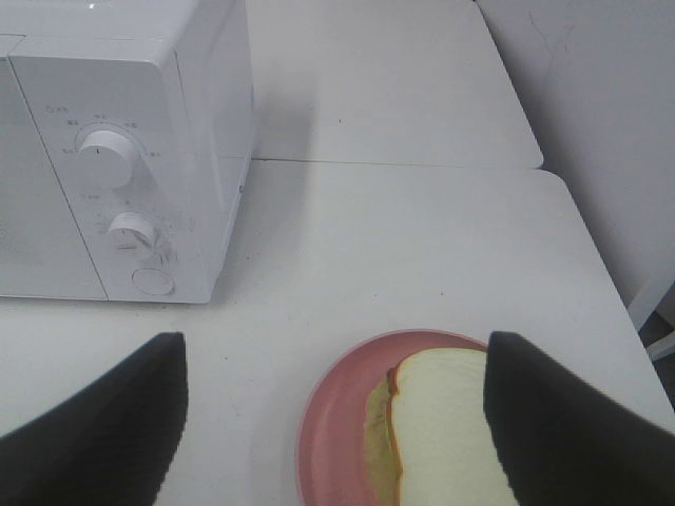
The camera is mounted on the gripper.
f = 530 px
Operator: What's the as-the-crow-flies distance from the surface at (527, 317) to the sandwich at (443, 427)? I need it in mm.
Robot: 186 millimeters
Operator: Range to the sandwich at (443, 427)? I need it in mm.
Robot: 370 millimeters
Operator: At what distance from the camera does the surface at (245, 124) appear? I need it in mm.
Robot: 606 millimeters
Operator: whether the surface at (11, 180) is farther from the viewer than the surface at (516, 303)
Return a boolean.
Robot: false
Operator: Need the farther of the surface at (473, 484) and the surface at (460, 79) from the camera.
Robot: the surface at (460, 79)
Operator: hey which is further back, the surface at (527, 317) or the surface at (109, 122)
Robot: the surface at (527, 317)
